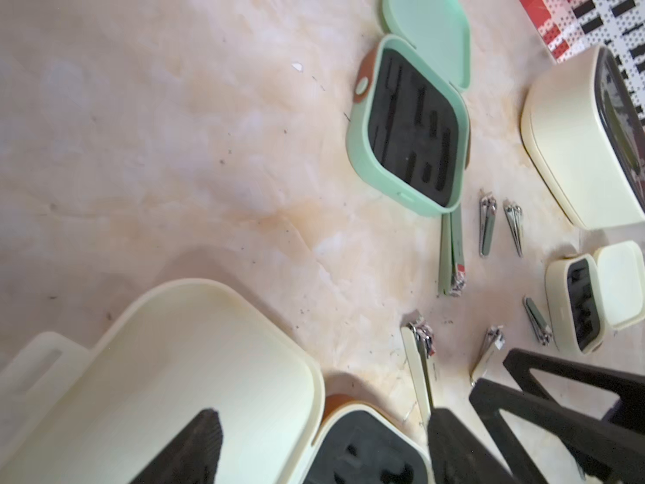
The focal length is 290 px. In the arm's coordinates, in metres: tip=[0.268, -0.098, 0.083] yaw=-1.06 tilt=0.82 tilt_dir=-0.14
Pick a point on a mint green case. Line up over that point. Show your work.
Mint green case: at (427, 24)
Where the gripper would land: (248, 380)
Offset right in the picture ~ 0.147 m
Offset up in the picture ~ 0.265 m
Picture right, in the arm's axes = (cos(yaw), sin(yaw)) = (cos(-1.06), sin(-1.06)) = (0.489, -0.872)
Picture up, in the arm's axes = (-sin(yaw), cos(yaw)) = (0.872, 0.489)
Move = offset right * picture right + offset up * picture up = 0.147 * (0.489, -0.872) + 0.265 * (0.872, 0.489) = (0.303, 0.001) m
New position = tip + move = (0.268, -0.098) + (0.303, 0.001) = (0.571, -0.097) m
Distance to move = sqrt(0.303**2 + 0.001**2) = 0.303 m
Lined up already (within 0.02 m)? 0.303 >= 0.02, so no
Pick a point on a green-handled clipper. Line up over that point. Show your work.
Green-handled clipper: at (454, 277)
Where the gripper would land: (248, 380)
Offset right in the picture ~ 0.165 m
Offset up in the picture ~ 0.057 m
Picture right, in the arm's axes = (cos(yaw), sin(yaw)) = (cos(-1.06), sin(-1.06)) = (0.489, -0.872)
Picture up, in the arm's axes = (-sin(yaw), cos(yaw)) = (0.872, 0.489)
Move = offset right * picture right + offset up * picture up = 0.165 * (0.489, -0.872) + 0.057 * (0.872, 0.489) = (0.130, -0.116) m
New position = tip + move = (0.268, -0.098) + (0.130, -0.116) = (0.398, -0.214) m
Distance to move = sqrt(0.130**2 + (-0.116)**2) = 0.174 m
Lined up already (within 0.02 m)? 0.174 >= 0.02, so no
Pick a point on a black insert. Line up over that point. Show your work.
Black insert: at (413, 122)
Where the gripper would land: (248, 380)
Offset right in the picture ~ 0.121 m
Offset up in the picture ~ 0.168 m
Picture right, in the arm's axes = (cos(yaw), sin(yaw)) = (cos(-1.06), sin(-1.06)) = (0.489, -0.872)
Picture up, in the arm's axes = (-sin(yaw), cos(yaw)) = (0.872, 0.489)
Move = offset right * picture right + offset up * picture up = 0.121 * (0.489, -0.872) + 0.168 * (0.872, 0.489) = (0.206, -0.023) m
New position = tip + move = (0.268, -0.098) + (0.206, -0.023) = (0.474, -0.121) m
Distance to move = sqrt(0.206**2 + (-0.023)**2) = 0.207 m
Lined up already (within 0.02 m)? 0.207 >= 0.02, so no
